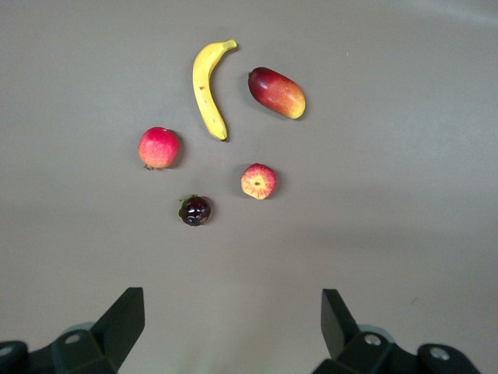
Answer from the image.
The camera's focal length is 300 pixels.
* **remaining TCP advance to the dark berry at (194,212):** 430 mm
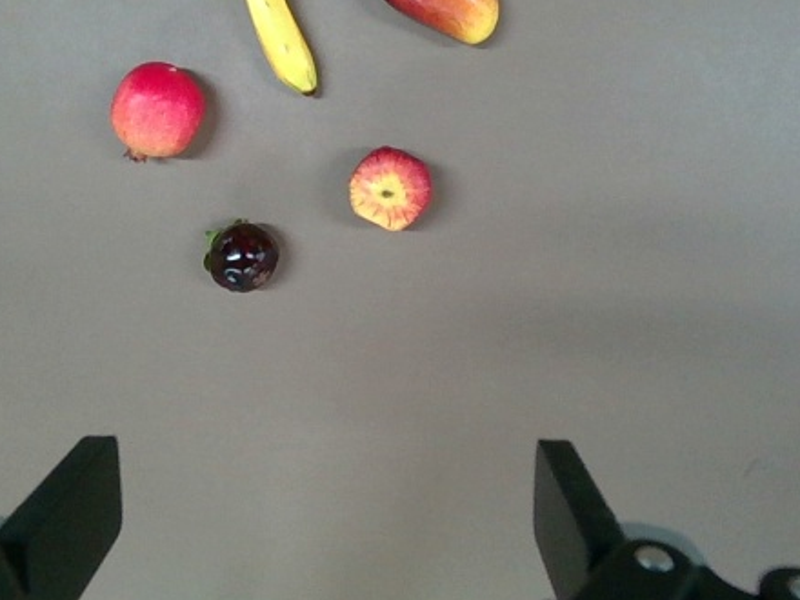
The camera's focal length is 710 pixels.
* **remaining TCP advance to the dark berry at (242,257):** 434 mm
